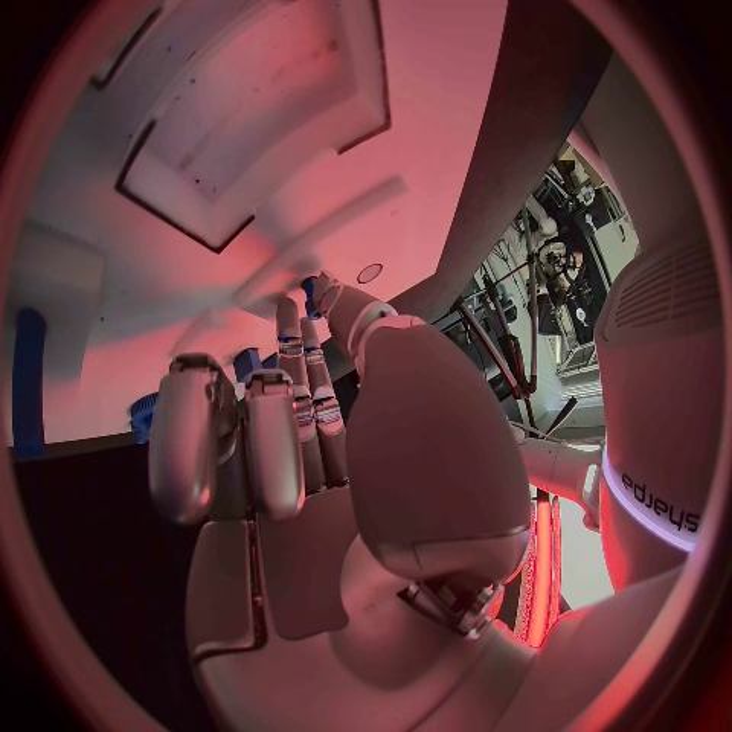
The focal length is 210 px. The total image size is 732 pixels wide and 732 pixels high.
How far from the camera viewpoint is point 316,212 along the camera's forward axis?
89 millimetres

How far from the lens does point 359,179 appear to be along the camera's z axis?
0.082 meters

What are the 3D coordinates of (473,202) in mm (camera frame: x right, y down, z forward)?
(100, -116, 144)

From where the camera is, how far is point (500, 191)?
0.141 metres

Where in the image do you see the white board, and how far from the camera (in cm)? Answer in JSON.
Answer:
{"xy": [244, 199], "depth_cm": 4.9}

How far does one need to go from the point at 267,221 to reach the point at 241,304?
0.170 feet

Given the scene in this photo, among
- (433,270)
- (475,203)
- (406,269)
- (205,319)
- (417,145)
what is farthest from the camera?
(433,270)

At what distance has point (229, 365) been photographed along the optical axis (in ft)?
0.532

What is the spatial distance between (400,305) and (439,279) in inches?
2.78

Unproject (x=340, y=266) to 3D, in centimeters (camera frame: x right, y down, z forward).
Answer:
(-1.3, -5.3, 13.1)

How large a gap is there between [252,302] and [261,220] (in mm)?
50

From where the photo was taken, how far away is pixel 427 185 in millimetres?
105

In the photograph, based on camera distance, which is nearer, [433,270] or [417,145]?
[417,145]

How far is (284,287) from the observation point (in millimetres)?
120

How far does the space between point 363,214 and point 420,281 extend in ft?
0.558

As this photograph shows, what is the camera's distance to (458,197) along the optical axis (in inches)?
4.99

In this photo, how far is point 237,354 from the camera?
0.156 meters

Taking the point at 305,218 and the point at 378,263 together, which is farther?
the point at 378,263
